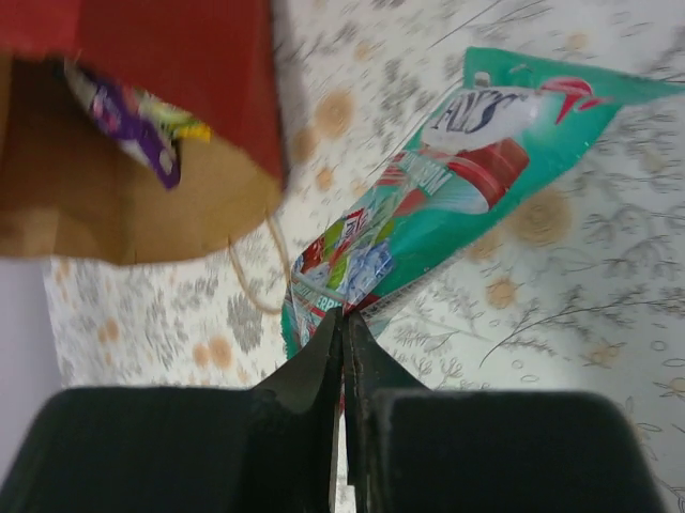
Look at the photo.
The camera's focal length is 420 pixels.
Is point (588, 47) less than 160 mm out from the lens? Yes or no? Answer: No.
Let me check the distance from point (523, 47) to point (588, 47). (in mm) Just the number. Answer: 36
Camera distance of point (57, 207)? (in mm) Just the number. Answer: 419
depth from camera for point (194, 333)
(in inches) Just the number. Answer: 19.6
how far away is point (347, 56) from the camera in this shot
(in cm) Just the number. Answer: 33.7
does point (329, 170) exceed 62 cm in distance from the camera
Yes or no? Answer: No.
